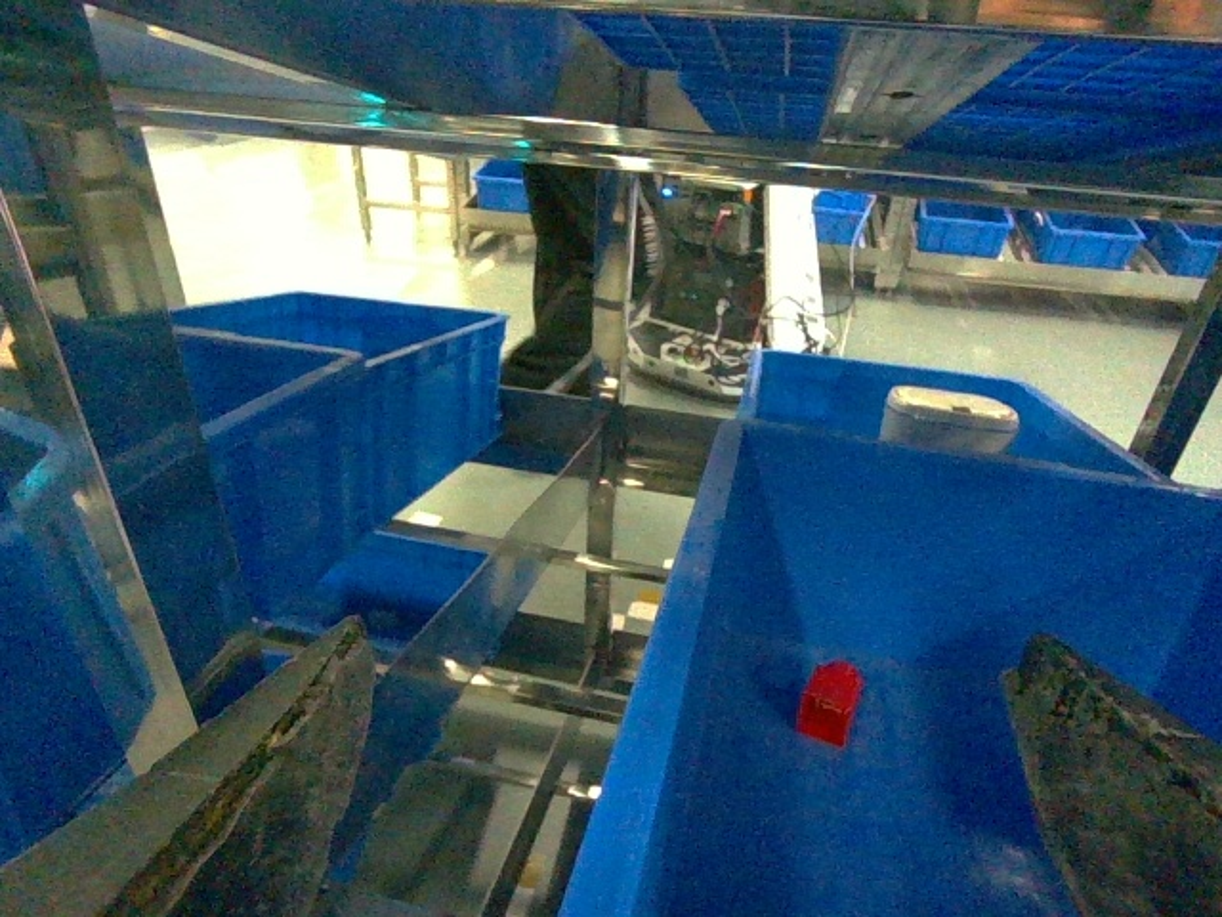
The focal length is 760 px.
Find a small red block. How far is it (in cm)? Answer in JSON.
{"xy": [831, 702], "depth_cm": 48.2}
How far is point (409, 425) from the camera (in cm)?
76.3
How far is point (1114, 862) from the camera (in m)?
0.081
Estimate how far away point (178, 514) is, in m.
0.238
